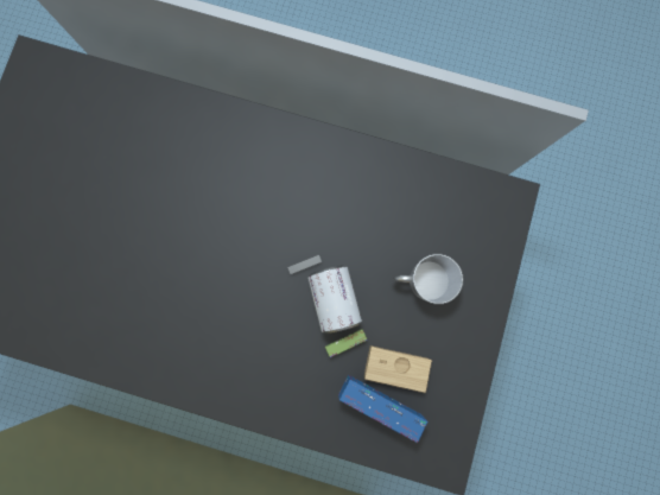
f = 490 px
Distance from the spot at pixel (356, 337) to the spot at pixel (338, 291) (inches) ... 4.1
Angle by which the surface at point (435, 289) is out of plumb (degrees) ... 90
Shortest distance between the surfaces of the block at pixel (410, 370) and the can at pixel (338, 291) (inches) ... 1.8
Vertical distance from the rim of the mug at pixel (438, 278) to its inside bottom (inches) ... 2.8
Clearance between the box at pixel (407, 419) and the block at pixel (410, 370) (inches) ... 0.4
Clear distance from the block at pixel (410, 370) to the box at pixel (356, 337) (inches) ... 0.5
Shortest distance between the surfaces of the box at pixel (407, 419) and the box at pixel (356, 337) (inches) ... 1.7
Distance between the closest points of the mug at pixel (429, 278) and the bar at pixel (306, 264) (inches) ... 5.4
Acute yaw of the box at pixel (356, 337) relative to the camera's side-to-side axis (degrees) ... 25
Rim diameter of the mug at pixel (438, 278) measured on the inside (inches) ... 3.3
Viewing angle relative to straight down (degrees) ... 7
